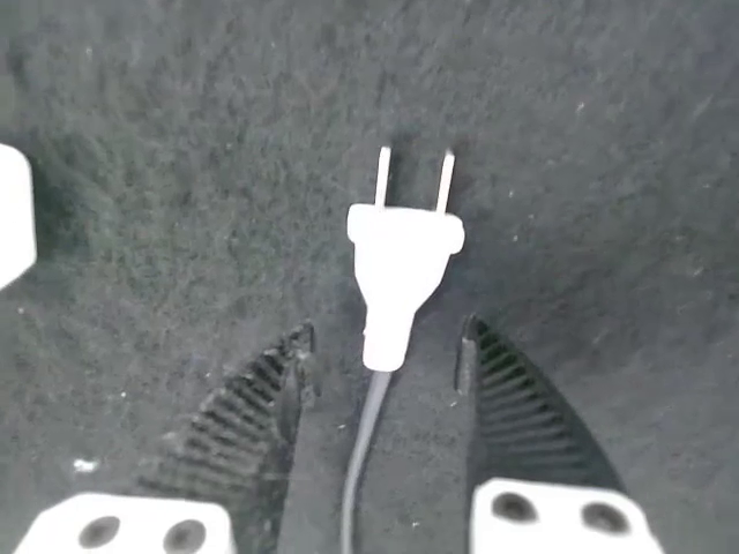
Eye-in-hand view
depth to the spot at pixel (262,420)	0.097 m.
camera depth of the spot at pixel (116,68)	0.104 m.
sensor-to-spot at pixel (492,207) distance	0.116 m.
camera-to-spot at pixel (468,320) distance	0.129 m.
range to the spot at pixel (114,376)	0.141 m.
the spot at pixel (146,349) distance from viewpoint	0.136 m.
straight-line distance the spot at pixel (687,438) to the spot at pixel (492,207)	0.090 m.
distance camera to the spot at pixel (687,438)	0.145 m.
